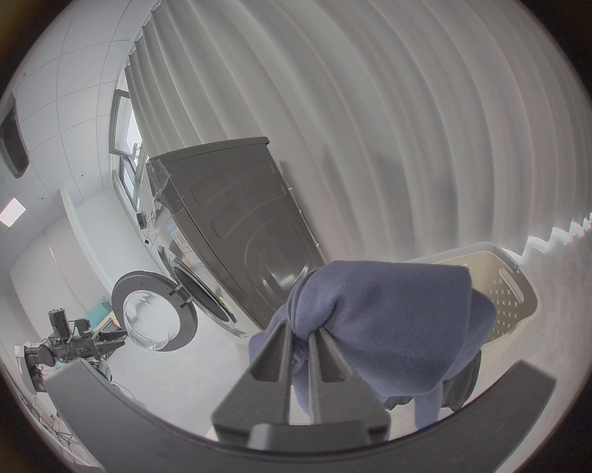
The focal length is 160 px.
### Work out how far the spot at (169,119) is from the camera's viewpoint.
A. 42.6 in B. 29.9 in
B.

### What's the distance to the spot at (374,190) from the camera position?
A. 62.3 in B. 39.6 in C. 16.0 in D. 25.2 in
D.

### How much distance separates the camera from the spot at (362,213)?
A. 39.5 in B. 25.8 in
B.

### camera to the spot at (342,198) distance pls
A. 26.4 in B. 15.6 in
A.

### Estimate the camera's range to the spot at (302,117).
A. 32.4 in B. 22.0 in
B.

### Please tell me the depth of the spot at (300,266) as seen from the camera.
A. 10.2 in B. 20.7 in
B.

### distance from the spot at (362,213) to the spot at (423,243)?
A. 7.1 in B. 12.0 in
B.

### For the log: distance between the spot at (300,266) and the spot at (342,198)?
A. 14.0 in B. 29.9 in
A.

